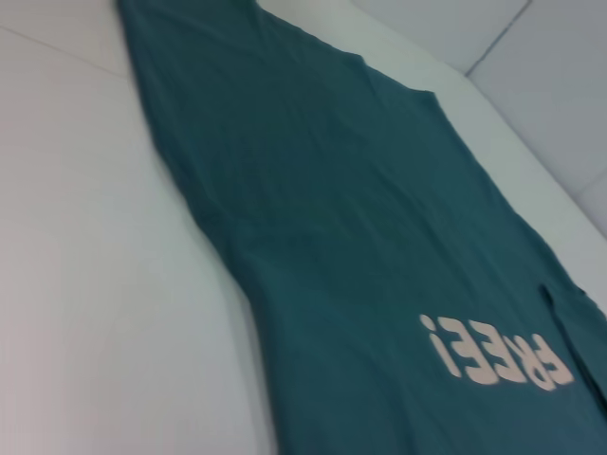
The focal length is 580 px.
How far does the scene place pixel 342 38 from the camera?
85.8 centimetres

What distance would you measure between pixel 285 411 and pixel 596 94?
1.004 metres

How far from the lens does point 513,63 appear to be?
1.202 metres

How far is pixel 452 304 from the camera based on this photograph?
454 mm

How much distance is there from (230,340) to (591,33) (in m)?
1.068

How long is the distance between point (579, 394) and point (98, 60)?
45.1 cm

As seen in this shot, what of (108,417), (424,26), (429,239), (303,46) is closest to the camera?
(108,417)

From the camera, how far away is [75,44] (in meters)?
0.398

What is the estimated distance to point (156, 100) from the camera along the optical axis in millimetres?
408

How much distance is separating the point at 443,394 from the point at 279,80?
0.351 metres

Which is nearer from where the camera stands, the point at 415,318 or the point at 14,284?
the point at 14,284

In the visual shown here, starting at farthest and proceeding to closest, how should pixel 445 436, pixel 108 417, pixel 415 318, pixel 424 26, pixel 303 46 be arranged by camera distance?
pixel 424 26 > pixel 303 46 > pixel 415 318 > pixel 445 436 > pixel 108 417

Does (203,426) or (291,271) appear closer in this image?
(203,426)

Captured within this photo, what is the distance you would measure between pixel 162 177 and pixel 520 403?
28.7 cm

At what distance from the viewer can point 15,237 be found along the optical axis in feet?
0.833

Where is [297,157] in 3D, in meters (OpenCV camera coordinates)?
(0.000, -0.061, 0.476)

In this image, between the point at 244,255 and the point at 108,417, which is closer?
the point at 108,417

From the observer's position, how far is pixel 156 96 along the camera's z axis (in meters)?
0.413

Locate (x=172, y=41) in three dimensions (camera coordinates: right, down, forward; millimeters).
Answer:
(-105, -160, 490)

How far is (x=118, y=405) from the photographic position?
228mm

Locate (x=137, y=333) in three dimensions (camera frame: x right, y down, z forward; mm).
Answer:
(-71, 45, 258)

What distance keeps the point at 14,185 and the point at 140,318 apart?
0.088 meters

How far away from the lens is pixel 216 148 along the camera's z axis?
0.409m
